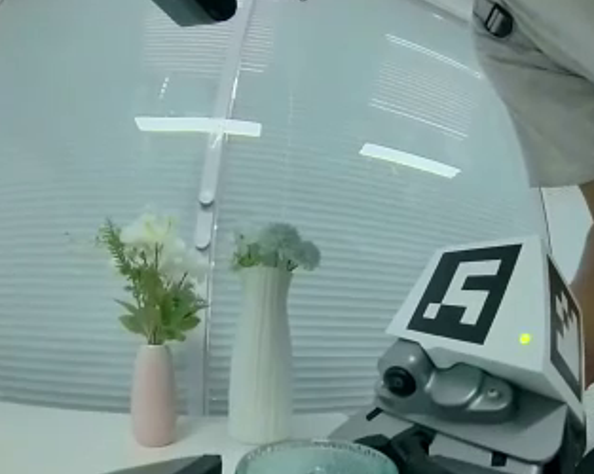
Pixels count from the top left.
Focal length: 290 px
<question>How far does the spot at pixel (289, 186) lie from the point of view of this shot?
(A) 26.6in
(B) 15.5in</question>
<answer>A</answer>
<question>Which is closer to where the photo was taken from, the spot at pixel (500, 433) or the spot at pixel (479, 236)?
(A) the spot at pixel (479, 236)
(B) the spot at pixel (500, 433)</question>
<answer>B</answer>
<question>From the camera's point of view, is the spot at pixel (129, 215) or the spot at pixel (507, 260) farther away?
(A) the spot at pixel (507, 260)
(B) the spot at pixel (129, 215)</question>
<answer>B</answer>
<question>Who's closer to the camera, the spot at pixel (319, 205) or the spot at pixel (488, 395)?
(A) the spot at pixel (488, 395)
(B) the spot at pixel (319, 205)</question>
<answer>A</answer>
